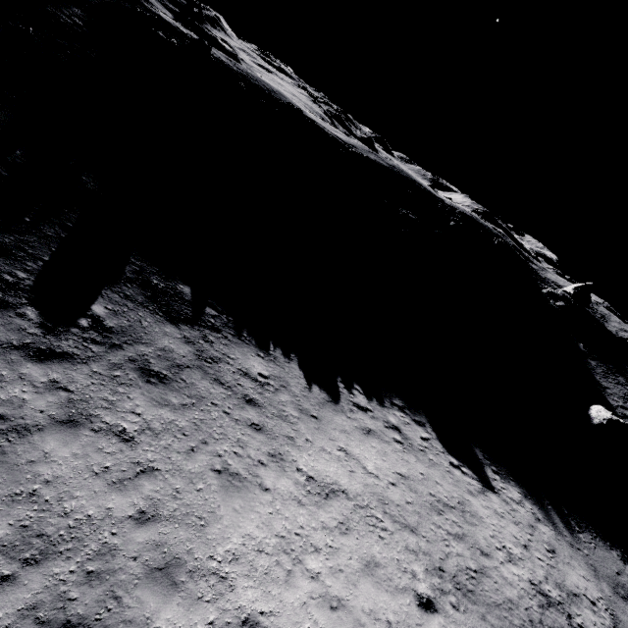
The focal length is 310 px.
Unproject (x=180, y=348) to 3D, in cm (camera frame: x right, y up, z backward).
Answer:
(-482, -125, -1129)

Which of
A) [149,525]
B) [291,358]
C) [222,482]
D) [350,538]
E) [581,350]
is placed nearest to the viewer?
[149,525]

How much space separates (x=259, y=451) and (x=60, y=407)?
5590mm

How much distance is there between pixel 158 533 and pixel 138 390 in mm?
3895

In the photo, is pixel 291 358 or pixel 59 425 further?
pixel 291 358

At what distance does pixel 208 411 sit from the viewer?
1021 centimetres

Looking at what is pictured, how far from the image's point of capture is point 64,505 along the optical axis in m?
6.71

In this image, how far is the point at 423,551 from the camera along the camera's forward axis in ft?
35.3

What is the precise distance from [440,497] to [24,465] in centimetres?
1404

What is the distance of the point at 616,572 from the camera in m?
17.2

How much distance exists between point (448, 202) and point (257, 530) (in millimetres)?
46144

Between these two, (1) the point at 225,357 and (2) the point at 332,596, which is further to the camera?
(1) the point at 225,357

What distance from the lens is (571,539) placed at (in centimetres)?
1703

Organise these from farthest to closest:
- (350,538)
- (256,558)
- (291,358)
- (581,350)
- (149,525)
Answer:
(581,350), (291,358), (350,538), (256,558), (149,525)

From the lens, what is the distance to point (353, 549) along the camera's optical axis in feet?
31.0

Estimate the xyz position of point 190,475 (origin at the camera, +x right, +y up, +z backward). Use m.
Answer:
(-3.35, -4.39, -8.55)

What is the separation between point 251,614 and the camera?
7.09m

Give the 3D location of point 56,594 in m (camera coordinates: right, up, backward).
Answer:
(-4.77, -5.19, -5.82)

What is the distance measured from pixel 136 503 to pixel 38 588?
6.43 ft

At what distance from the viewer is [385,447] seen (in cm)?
1369

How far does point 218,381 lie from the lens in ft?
36.9

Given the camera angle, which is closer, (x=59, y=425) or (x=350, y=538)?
(x=59, y=425)

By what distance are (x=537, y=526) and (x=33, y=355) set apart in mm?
22472
